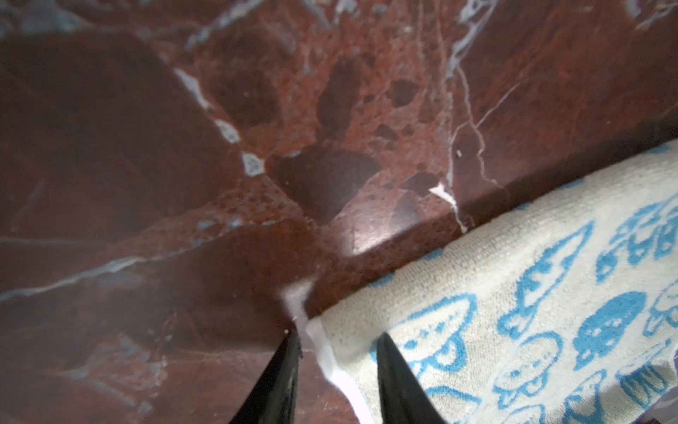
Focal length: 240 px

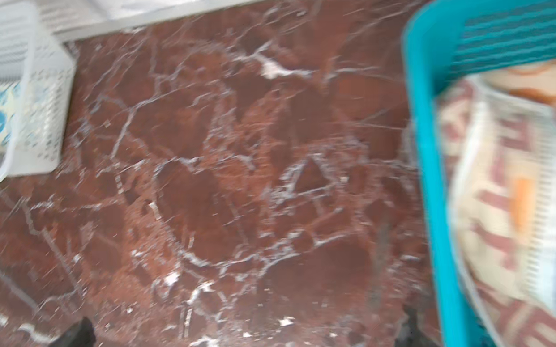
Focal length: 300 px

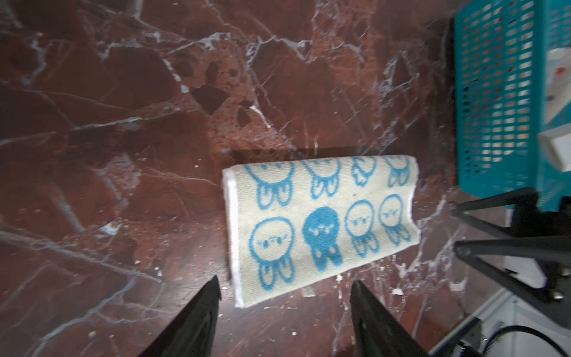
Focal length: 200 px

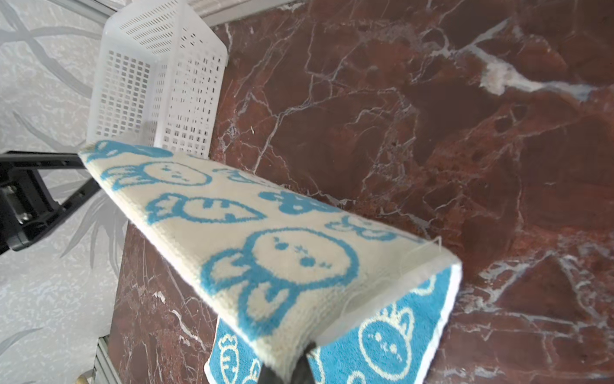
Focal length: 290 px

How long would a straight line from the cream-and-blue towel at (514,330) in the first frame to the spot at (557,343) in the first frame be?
4.8 cm
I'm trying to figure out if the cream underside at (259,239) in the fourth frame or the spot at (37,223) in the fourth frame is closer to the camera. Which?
the cream underside at (259,239) in the fourth frame
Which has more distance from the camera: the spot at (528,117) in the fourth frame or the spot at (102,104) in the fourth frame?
the spot at (102,104) in the fourth frame
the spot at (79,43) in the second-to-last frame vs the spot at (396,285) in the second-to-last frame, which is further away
the spot at (396,285) in the second-to-last frame
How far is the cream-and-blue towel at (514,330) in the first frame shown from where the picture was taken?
11.6 cm
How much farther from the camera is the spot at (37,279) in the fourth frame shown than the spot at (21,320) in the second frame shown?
15.9 cm
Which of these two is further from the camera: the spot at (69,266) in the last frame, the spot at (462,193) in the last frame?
the spot at (69,266) in the last frame
